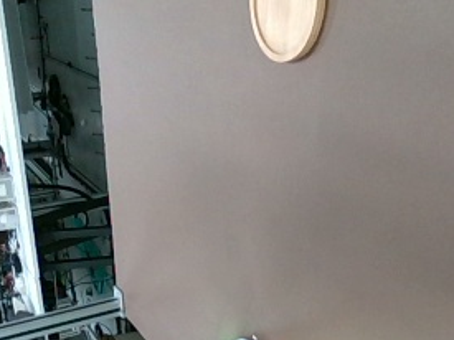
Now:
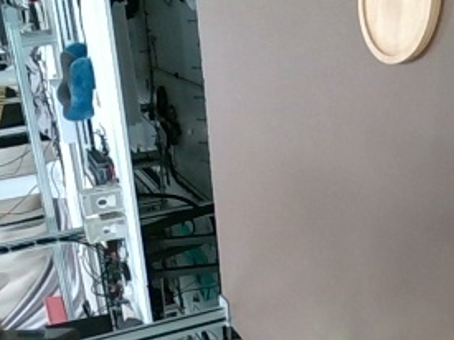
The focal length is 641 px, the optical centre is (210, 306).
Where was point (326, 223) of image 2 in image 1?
[218, 214]
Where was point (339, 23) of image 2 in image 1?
[231, 21]
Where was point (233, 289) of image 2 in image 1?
[128, 280]
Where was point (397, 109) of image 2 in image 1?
[285, 106]
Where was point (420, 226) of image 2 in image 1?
[306, 217]
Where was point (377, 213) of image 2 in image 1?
[266, 205]
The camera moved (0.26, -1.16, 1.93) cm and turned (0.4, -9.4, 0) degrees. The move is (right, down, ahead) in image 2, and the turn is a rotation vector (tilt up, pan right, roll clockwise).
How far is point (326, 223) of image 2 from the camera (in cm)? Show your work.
Match in image 1: (218, 214)
Lens distortion: small
Without the rotation = (218, 214) rotated by (-0.4, 9.4, 0) degrees = (324, 217)
Disparity in y = 217 - 223 = -6 px, too small to triangulate
Depth ~ 99.3 cm
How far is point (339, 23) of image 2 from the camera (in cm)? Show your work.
Match in image 1: (231, 21)
Lens distortion: small
Without the rotation = (231, 21) rotated by (-0.4, 9.4, 0) degrees = (338, 21)
Disparity in y = 21 - 23 = -2 px, too small to triangulate
Depth ~ 82.7 cm
